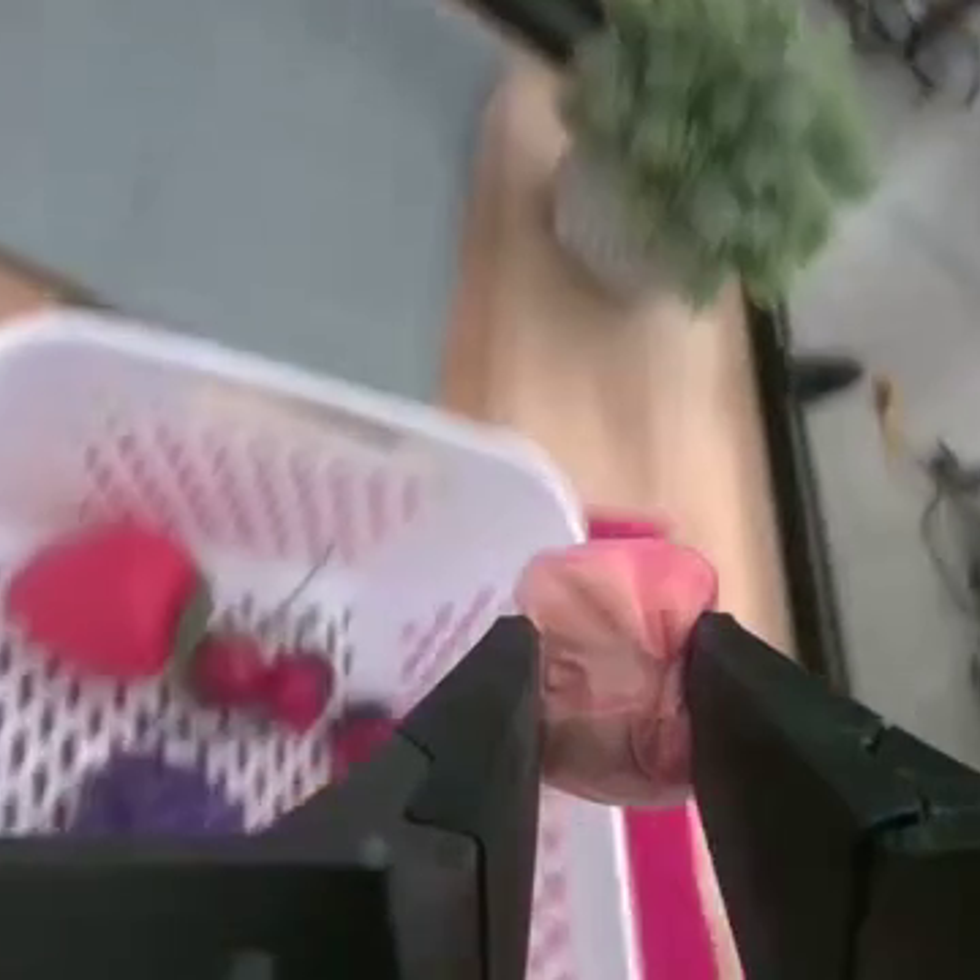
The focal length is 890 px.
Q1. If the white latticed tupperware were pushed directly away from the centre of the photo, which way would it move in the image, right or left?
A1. left

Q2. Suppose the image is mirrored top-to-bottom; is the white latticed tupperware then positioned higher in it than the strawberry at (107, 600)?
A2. no

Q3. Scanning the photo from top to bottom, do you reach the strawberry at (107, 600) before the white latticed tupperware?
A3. no

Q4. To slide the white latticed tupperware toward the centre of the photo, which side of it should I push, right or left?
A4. left

